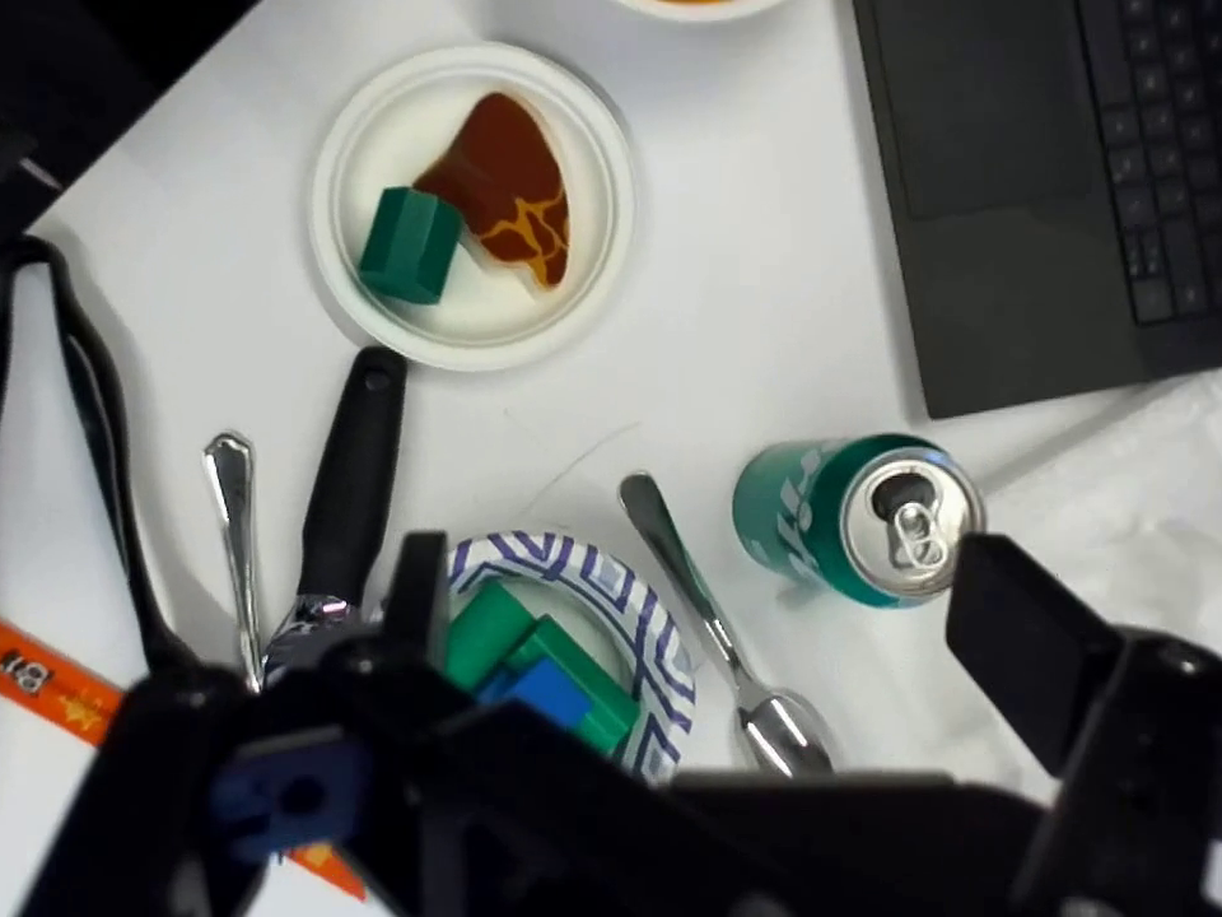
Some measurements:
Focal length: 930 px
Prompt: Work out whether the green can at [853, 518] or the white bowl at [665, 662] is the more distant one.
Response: The white bowl is further.

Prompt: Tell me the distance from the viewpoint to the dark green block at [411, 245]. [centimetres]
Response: Maybe 40.2 centimetres.

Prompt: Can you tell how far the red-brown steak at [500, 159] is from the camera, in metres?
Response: Somewhere near 0.430 metres.

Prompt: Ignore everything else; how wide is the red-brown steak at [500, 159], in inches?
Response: I'd estimate 2.7 inches.

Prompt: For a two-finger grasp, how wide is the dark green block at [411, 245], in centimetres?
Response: 3.8 centimetres or so.

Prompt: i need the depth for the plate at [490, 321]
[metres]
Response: It's about 0.441 metres away.

